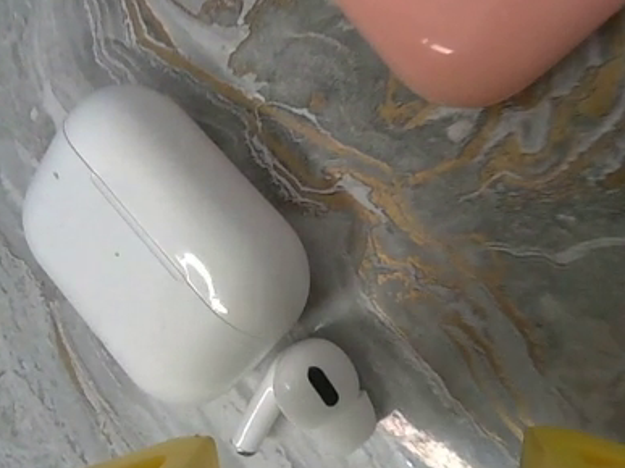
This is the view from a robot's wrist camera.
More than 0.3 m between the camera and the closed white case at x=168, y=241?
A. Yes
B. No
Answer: B. No
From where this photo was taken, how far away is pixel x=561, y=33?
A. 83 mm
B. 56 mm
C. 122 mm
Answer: A. 83 mm
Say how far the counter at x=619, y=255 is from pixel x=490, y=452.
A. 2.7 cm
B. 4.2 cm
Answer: B. 4.2 cm
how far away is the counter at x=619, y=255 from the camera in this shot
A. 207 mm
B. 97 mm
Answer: B. 97 mm
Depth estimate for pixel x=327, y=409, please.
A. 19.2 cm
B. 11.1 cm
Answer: B. 11.1 cm
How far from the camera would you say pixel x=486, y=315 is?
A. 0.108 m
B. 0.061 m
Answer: A. 0.108 m
